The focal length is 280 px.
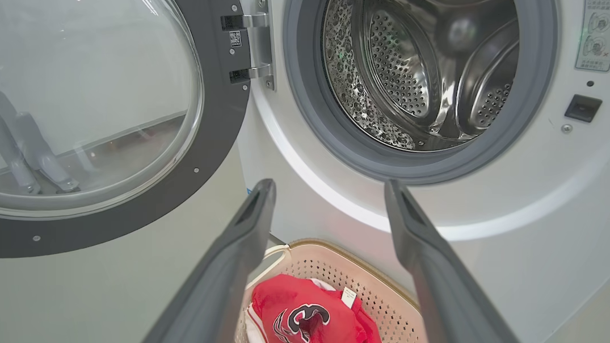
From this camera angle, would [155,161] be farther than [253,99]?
No

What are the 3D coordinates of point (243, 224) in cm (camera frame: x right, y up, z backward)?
(-1.7, -1.5, -7.9)

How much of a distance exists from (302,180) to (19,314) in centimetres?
58.1

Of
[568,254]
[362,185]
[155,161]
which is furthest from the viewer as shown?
[362,185]

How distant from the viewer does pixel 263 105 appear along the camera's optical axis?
454 millimetres

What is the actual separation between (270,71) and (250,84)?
39mm

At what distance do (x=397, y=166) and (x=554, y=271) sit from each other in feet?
0.640

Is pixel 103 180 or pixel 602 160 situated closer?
pixel 602 160

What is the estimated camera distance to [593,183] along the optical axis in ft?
0.698

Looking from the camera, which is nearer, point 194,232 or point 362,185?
point 362,185

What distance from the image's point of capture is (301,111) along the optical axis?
1.366ft

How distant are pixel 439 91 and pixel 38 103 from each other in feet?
2.157

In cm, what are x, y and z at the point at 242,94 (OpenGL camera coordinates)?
(-8.9, 11.0, -39.8)

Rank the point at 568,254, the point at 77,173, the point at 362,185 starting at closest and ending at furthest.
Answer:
the point at 568,254 < the point at 77,173 < the point at 362,185

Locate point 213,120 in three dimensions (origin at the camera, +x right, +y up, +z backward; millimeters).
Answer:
(-124, 70, -382)

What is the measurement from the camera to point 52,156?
274mm

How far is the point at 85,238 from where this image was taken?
0.341m

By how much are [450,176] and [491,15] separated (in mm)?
374

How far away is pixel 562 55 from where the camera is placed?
0.661 feet

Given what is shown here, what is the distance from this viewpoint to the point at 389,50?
613mm

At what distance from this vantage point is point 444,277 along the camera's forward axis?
0.209ft

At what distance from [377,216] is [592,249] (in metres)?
0.236

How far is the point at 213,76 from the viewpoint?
14.03 inches
